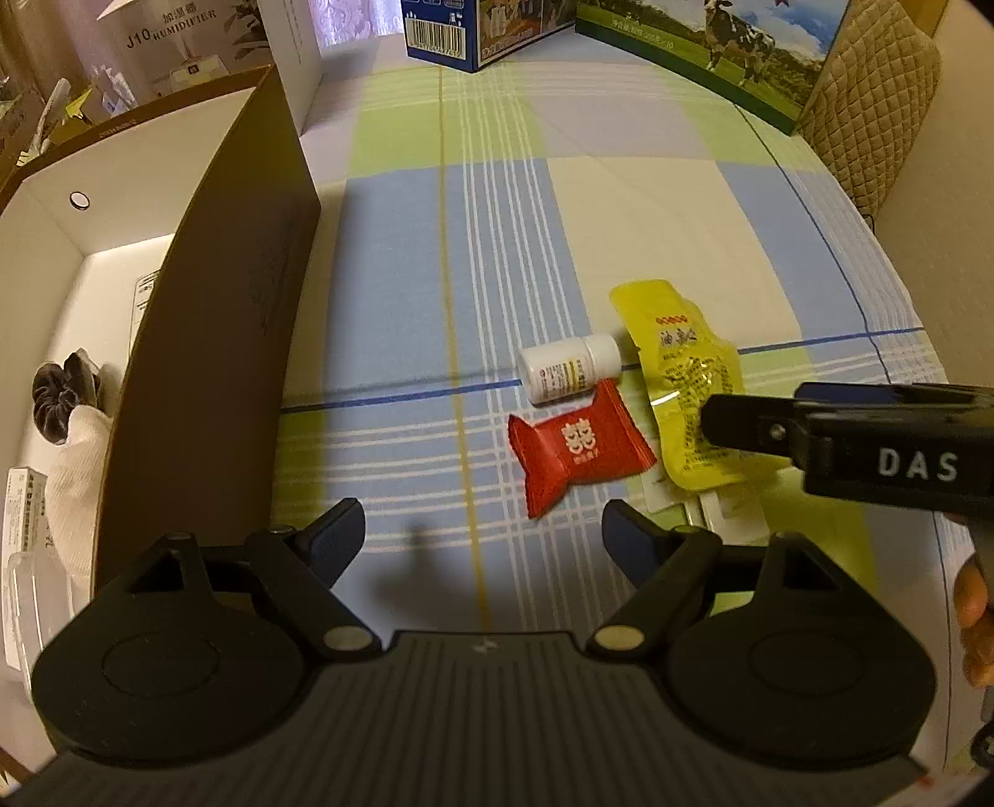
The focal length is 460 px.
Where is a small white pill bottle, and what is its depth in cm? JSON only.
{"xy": [569, 370], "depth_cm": 21.2}
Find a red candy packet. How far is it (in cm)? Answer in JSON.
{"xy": [578, 454], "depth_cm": 19.5}
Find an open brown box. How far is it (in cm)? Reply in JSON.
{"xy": [205, 348], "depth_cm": 15.0}
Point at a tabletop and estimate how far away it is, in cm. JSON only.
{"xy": [404, 311], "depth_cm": 25.0}
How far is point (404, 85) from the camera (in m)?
0.349
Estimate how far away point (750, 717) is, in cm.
4.0
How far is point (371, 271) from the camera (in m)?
0.261
